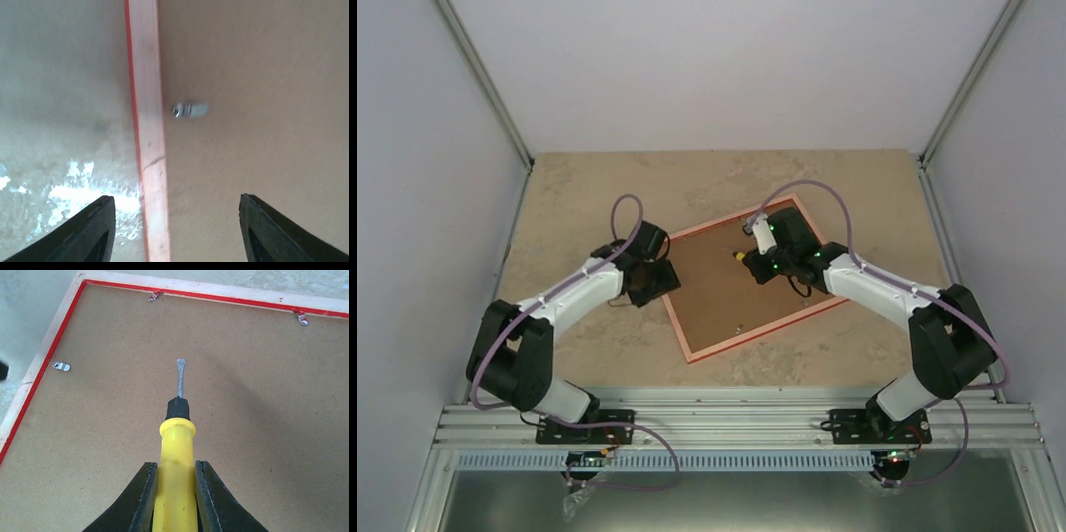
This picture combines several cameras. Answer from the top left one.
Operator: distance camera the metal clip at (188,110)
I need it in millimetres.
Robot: The depth is 144 millimetres.
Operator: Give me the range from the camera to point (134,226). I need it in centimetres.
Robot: It's roughly 16 centimetres from the lens.
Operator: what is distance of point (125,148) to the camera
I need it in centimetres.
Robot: Point (125,148) sits about 14 centimetres away.
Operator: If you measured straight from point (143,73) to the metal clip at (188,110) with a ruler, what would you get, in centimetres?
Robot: ~4 centimetres
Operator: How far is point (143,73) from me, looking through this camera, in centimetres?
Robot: 13 centimetres.
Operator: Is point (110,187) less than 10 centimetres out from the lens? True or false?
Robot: False.
